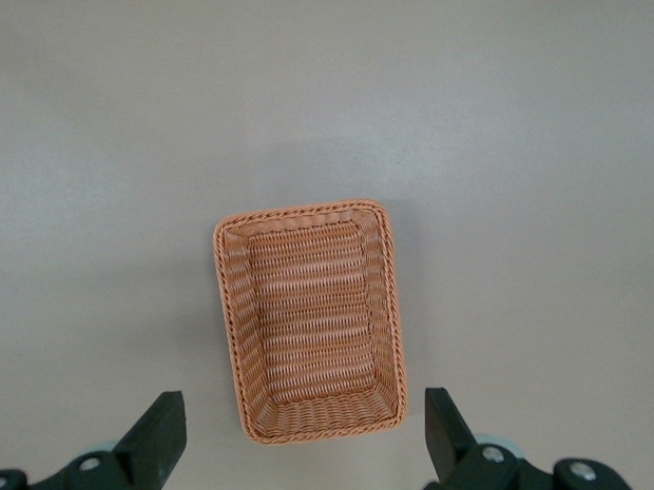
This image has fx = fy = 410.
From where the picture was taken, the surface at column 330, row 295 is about 0.63 metres away.
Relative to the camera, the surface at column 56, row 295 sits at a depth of 0.63 metres.
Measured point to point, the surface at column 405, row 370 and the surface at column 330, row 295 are 0.16 metres apart.
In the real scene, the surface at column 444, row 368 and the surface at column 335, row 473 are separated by 0.25 metres, point to point.
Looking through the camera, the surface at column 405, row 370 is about 0.59 metres away.
